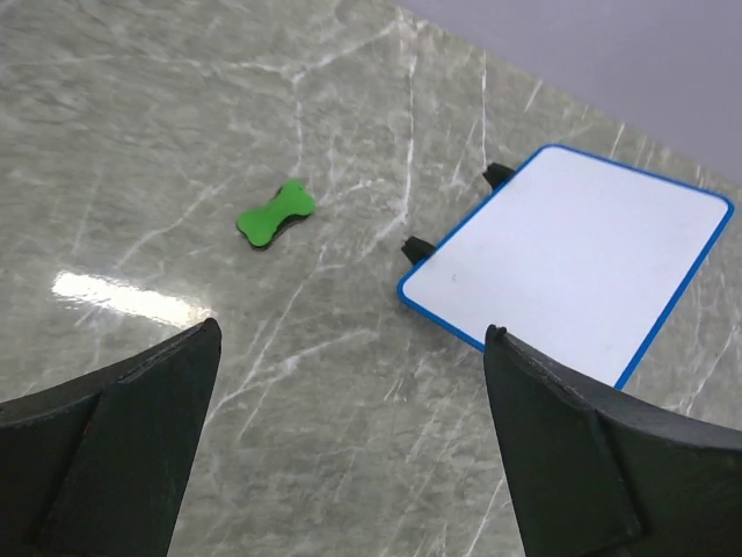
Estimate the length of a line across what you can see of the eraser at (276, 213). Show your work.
Physical size: about 7.3 cm
Edges: (245, 237), (306, 191)
Size in pixels = sqrt((306 - 245)^2 + (237 - 191)^2) = 76 px
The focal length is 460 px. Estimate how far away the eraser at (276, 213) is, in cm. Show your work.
Distance from the camera = focal length * physical size / size in pixels = 460 * 7.3 / 76 = 44.2 cm
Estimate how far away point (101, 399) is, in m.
0.085
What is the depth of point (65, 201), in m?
0.377
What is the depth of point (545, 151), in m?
0.538
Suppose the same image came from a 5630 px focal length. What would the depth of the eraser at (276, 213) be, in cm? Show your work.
Distance from the camera = focal length * physical size / size in pixels = 5630 * 7.3 / 76 = 540.8 cm
